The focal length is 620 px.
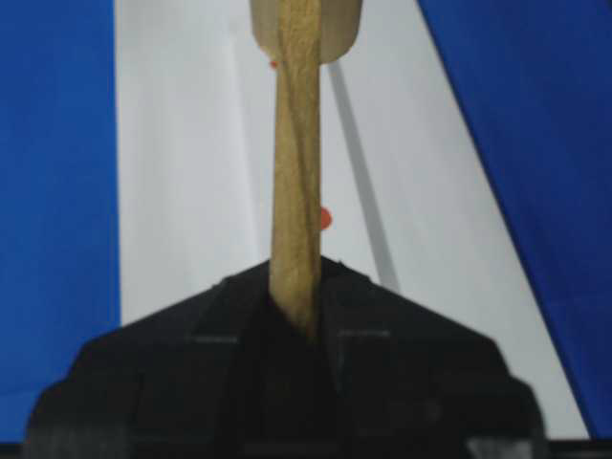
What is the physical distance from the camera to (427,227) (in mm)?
364

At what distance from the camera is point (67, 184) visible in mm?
381

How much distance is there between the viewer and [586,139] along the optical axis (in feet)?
1.324

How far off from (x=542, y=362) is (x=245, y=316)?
0.272 metres

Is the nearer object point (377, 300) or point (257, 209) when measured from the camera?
point (377, 300)

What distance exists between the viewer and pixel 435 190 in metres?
0.378

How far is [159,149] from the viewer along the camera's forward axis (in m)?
0.390

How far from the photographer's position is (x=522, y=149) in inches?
15.66

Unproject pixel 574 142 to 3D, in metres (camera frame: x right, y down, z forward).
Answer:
(0.176, -0.062, 0.402)

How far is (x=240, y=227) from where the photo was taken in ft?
1.185

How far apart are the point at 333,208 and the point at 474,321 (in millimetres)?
98

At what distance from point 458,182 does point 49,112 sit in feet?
0.883

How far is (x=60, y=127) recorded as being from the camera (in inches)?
15.90

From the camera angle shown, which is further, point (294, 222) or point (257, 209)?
point (257, 209)

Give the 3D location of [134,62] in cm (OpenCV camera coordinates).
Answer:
(-11.6, -12.1, 42.9)

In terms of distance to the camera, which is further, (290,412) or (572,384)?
(572,384)

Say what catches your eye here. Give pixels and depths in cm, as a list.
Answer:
- slim handle (295, 173): 12.2 cm

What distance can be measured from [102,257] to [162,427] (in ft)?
1.012
